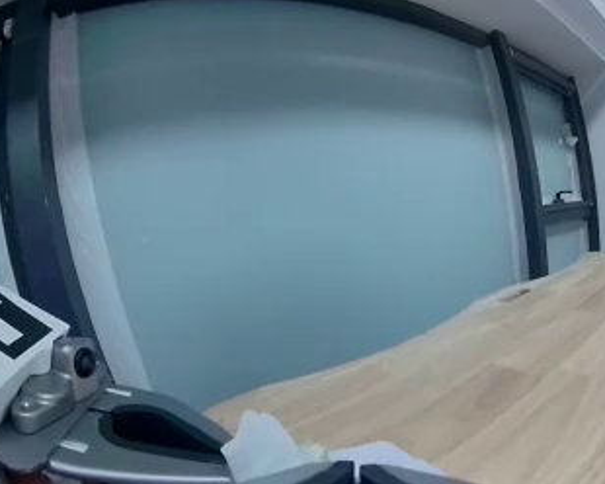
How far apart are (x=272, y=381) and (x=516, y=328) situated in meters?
0.638

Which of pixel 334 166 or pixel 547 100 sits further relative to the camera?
pixel 547 100

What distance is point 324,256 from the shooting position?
866 millimetres

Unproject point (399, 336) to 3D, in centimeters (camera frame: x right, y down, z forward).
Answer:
(32.7, 31.5, 93.0)

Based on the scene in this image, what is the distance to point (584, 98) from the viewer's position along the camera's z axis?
1.433 metres

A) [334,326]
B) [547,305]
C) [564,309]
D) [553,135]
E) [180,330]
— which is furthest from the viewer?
[553,135]

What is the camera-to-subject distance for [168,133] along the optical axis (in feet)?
2.489

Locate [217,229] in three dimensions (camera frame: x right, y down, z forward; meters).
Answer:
(-0.218, -0.036, 0.777)

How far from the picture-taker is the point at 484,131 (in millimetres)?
1166

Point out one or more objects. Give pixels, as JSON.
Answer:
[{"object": "crumpled wipe", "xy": [264, 445]}]

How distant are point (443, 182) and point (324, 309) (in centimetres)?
66.2

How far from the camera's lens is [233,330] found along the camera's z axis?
0.760 meters

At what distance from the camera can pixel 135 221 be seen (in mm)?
715

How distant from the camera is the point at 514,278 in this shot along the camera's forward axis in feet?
3.889

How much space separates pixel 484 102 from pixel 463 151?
33.6 centimetres

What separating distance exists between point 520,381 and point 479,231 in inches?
39.26

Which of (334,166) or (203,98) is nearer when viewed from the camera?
(203,98)

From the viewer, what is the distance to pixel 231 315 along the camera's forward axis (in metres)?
0.764
